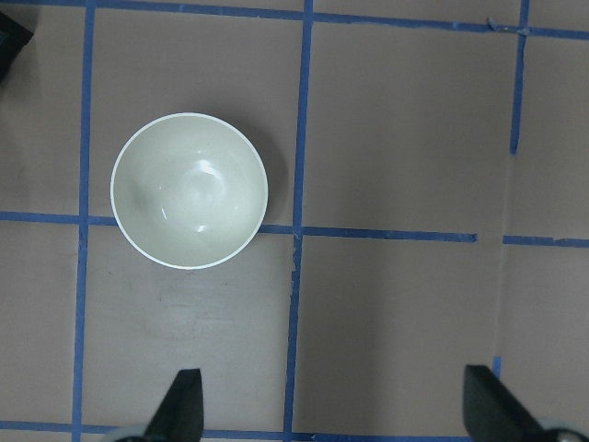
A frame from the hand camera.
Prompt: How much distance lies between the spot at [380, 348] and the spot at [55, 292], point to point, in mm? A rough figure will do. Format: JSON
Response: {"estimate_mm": 376}

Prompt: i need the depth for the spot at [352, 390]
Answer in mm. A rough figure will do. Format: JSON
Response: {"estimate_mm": 497}

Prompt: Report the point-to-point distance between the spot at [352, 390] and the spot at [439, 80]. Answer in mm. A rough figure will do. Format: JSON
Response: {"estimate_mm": 369}

